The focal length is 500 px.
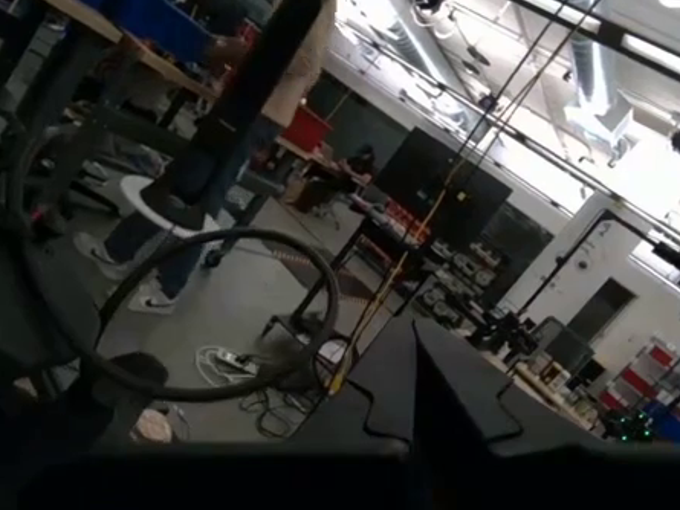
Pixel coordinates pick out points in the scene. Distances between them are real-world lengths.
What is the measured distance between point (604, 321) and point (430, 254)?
339.8cm

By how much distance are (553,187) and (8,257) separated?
539.7 cm

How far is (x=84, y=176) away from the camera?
2.800 metres

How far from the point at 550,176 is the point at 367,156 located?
194.1 cm

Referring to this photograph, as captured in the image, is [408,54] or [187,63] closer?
[187,63]

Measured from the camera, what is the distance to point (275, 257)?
4114 mm

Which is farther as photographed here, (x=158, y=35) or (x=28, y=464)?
(x=158, y=35)

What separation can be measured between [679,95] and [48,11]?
4217 mm

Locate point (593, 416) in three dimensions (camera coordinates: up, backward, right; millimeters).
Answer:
(-712, -2135, 1122)

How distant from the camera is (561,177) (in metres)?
4.985

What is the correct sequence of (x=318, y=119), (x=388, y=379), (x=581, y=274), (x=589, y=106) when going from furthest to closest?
(x=581, y=274) > (x=589, y=106) > (x=318, y=119) > (x=388, y=379)

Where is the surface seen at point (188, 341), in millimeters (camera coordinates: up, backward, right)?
(-402, -2349, -700)

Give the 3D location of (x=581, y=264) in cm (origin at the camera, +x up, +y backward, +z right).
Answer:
(-10.3, -504.2, 251.4)

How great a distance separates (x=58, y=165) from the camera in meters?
2.306

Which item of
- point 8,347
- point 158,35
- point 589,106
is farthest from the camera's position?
point 589,106

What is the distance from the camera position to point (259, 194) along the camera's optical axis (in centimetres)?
310.2

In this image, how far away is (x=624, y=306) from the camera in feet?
16.126

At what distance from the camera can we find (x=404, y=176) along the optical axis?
2699 mm

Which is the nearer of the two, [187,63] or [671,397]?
[187,63]

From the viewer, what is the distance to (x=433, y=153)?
2557mm

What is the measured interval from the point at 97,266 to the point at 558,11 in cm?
268.0

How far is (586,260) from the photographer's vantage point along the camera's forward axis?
503.5cm

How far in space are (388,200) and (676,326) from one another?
374.0 cm
